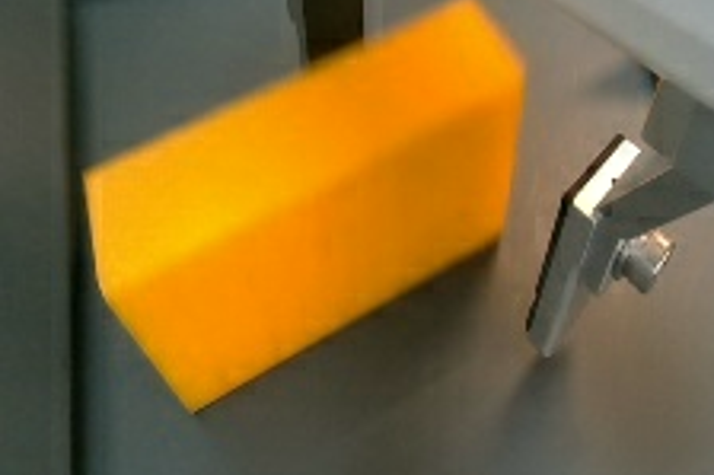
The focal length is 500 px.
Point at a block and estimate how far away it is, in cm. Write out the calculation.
Pixel: (231, 243)
Endpoints: (112, 305), (520, 101)
Span in pixels = √((520 - 112)² + (305 - 101)²) = 456 px
Real span ≈ 9.8 cm
Depth = focal length × real span / span in pixels = 500 × 9.8 / 456 = 10.7 cm
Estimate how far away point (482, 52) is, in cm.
12.3
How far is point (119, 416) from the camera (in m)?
0.139
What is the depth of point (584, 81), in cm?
18.7
